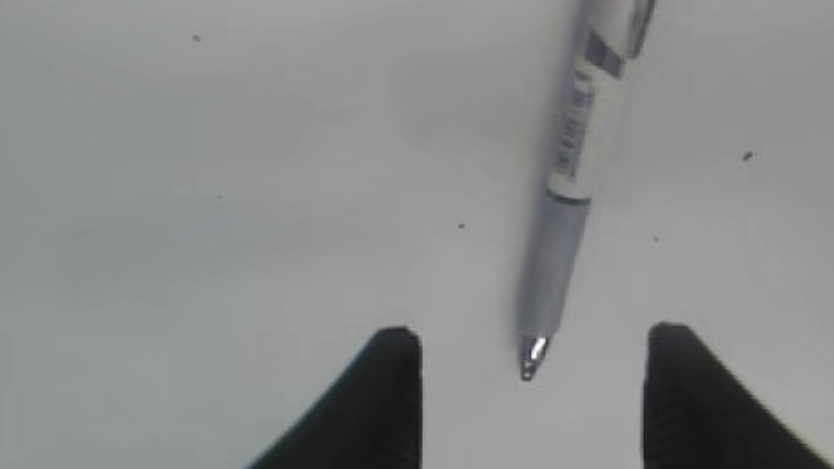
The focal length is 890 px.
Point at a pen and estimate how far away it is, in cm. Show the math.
Position in the image: (599, 105)
Opposite edges: (565, 71), (626, 87)
Size in pixels = √((626 − 565)² + (87 − 71)²) = 63 px
Real size ≈ 1.5 cm
Distance = focal length × real size / size in pixels = 890 × 1.5 / 63 = 21.2 cm
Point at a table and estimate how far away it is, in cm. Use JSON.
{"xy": [173, 24], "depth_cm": 20.0}
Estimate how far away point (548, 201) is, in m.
0.214
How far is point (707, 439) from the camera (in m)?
0.088
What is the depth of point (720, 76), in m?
0.214
